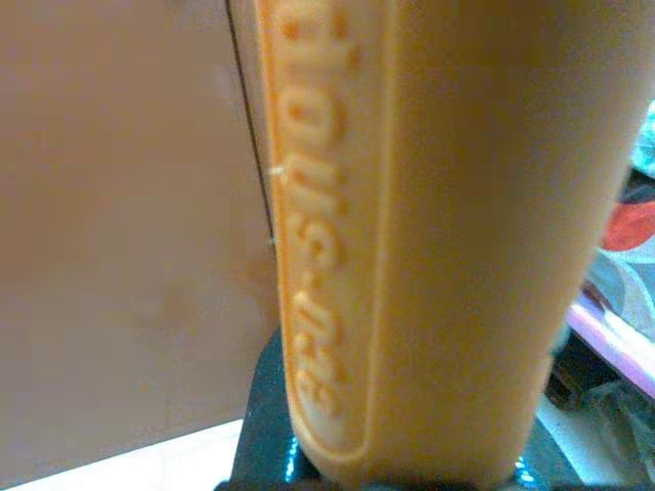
- the point at <162, 457> depth beyond the point at <613, 329>: 22 centimeters
- further back: the point at <498, 87> or the point at <113, 471>: The point at <113, 471>
- the point at <176, 419> depth value: 94 centimeters
- true distance the point at <613, 329> to the point at <176, 419>: 88 centimeters
